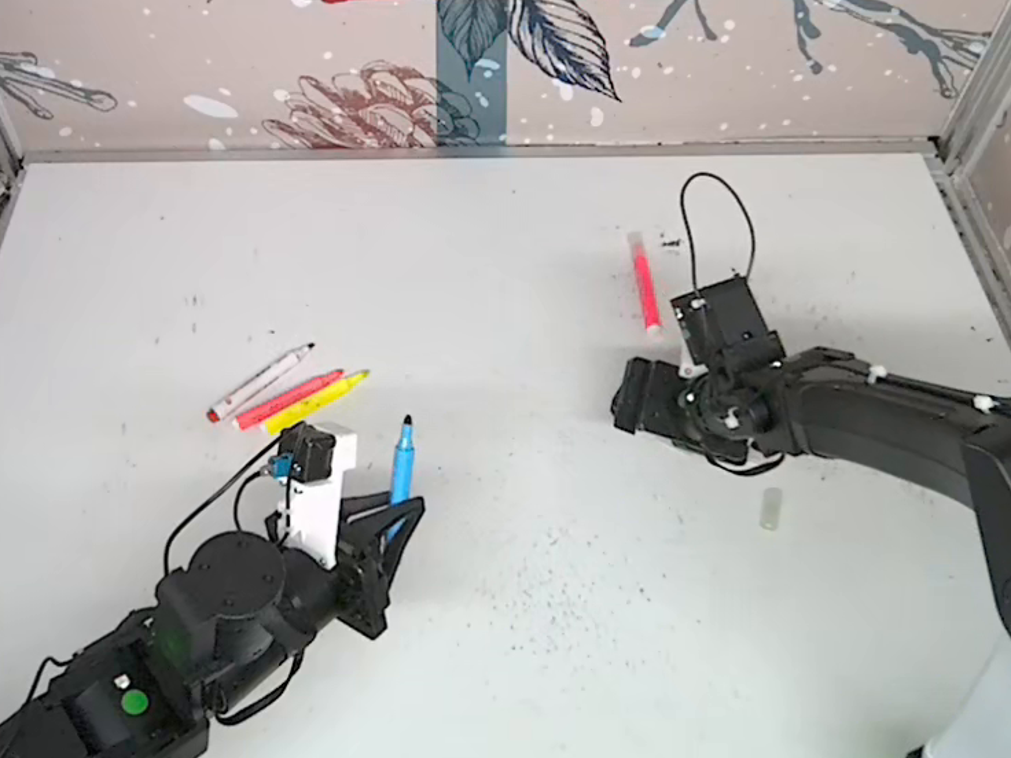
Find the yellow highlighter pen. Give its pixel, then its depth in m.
(319, 403), 1.000 m
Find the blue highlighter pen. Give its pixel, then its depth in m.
(404, 484), 0.747 m
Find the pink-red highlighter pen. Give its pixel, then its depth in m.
(643, 269), 1.126 m
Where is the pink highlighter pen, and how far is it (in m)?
(246, 422), 0.996 m
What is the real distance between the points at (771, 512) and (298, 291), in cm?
53.0
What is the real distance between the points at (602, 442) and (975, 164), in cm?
65.6
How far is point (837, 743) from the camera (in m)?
0.816
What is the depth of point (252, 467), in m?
0.549
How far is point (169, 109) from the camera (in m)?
1.228
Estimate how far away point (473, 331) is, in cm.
108.1
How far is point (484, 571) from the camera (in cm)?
89.7
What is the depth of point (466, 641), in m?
0.862
